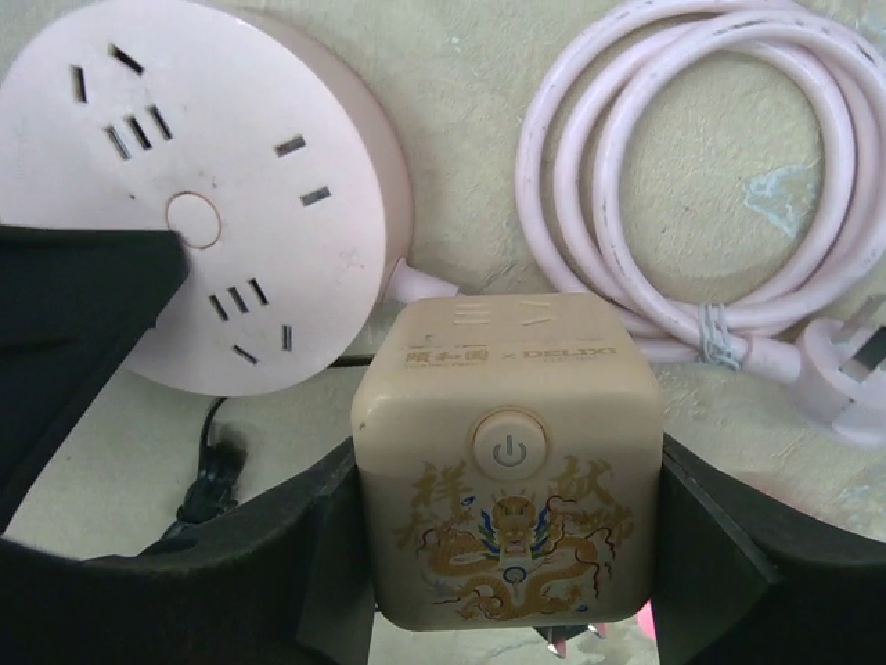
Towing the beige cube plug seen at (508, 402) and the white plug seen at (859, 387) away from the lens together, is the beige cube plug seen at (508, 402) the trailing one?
yes

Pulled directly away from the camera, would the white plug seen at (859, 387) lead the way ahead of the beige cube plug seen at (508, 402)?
yes

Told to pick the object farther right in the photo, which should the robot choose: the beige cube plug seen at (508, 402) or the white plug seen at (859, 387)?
the white plug

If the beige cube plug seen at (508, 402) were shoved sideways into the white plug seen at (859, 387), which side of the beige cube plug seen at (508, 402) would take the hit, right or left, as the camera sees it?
right

